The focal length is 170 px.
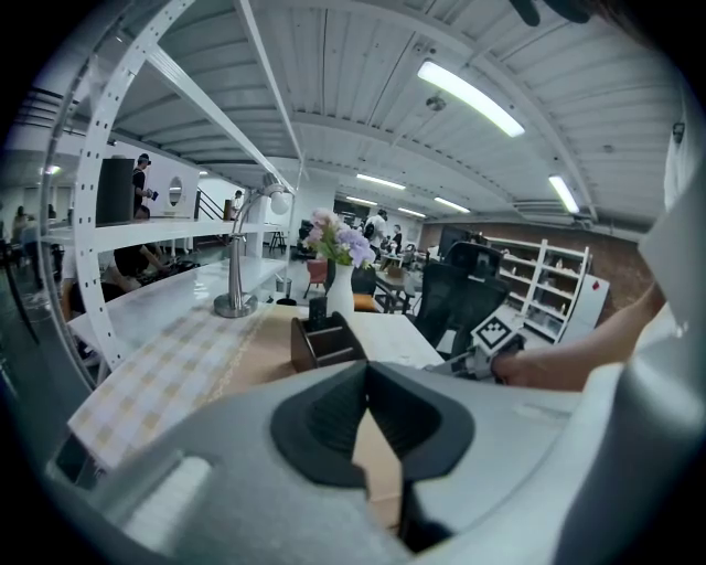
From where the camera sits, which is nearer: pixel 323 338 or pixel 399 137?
pixel 323 338

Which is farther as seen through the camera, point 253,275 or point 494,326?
point 253,275

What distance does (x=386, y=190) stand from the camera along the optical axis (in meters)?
4.42

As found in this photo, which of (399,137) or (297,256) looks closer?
(399,137)

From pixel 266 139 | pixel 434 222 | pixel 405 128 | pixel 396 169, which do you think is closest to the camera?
pixel 266 139

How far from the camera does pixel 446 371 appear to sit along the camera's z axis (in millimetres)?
294

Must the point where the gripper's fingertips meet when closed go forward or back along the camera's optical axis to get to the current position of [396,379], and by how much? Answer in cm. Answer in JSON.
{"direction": "back", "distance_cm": 2.6}

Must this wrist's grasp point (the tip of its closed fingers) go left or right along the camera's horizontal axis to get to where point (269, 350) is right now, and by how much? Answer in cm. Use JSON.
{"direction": "left", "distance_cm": 22.8}

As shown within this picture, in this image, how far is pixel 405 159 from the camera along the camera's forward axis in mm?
2937

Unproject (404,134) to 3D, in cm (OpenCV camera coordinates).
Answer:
(71.6, -236.8, 212.6)

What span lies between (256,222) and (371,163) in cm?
303.9

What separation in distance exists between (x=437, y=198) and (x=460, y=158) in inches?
69.48

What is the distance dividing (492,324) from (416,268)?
4.68 meters

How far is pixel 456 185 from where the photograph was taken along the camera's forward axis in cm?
342.8

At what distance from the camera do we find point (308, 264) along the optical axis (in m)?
2.35

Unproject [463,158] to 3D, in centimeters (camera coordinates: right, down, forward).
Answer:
(186.1, -219.2, 229.4)

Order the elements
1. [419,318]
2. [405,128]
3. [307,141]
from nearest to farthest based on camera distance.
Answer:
[419,318], [405,128], [307,141]

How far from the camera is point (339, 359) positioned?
0.28 m

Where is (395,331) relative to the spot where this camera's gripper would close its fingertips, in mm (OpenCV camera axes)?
(117, 127, 453)

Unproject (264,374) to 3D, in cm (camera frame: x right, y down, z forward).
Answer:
(-19.7, 19.4, 28.8)

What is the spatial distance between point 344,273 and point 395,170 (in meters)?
4.12

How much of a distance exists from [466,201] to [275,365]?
544.1 centimetres

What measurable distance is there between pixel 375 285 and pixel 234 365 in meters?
1.38

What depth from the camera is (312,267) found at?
2.36 meters

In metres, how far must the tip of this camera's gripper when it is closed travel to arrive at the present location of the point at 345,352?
0.20

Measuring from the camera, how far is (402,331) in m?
0.57

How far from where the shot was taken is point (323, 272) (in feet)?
7.79
